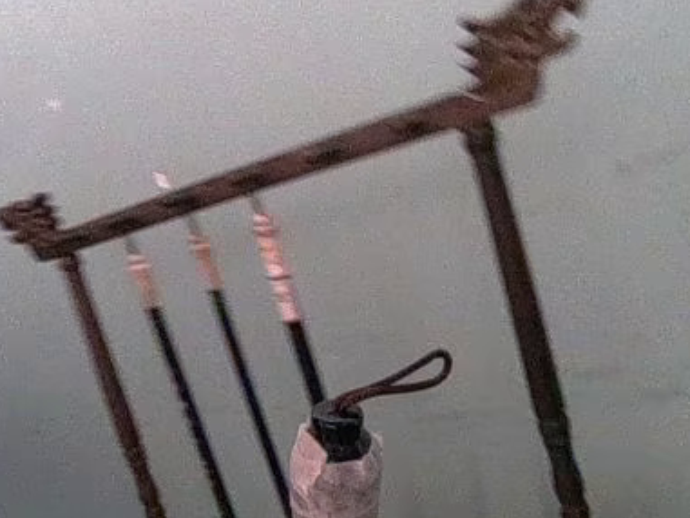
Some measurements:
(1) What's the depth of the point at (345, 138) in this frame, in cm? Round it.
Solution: 30
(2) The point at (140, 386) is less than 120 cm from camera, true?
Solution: yes
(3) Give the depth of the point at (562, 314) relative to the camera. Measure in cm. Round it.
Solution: 40
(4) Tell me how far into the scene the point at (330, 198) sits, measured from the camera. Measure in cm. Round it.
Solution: 45
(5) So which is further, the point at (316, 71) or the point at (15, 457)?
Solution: point at (15, 457)
